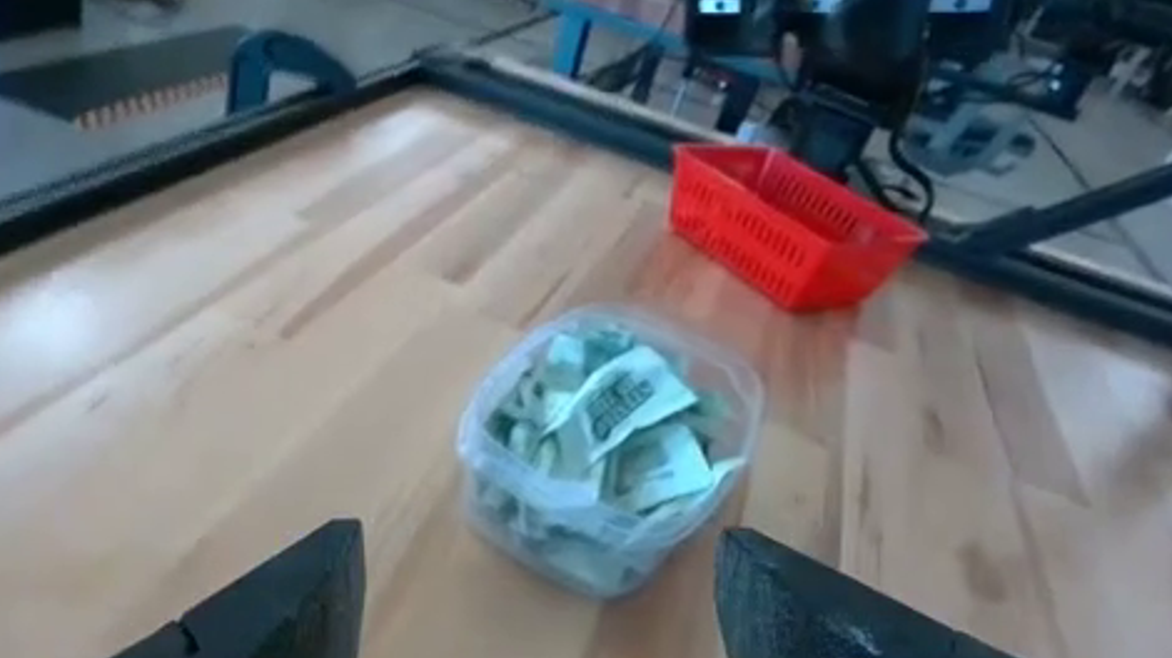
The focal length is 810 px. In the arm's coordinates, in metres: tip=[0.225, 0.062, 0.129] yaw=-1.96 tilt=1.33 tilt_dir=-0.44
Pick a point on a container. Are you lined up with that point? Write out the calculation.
Container: pixel (604, 557)
Going straight down, the gripper lands: below the image
Error right in the image ≈ 0.059 m
Error up in the image ≈ 0.136 m
Image right, in the arm's axes = (cos(yaw), sin(yaw)) = (cos(-1.96), sin(-1.96)) = (-0.379, -0.925)
Image up, in the arm's axes = (-sin(yaw), cos(yaw)) = (0.925, -0.379)
Move = error right · image right + error up · image up = 0.059 · (-0.379, -0.925) + 0.136 · (0.925, -0.379) = (0.103, -0.106) m
New position = tip + move = (0.225, 0.062) + (0.103, -0.106) = (0.328, -0.044) m
Distance to move = √(0.103² + (-0.106)²) = 0.148 m
Lined up (within 0.02 m)? 0.148 ≥ 0.02, so no
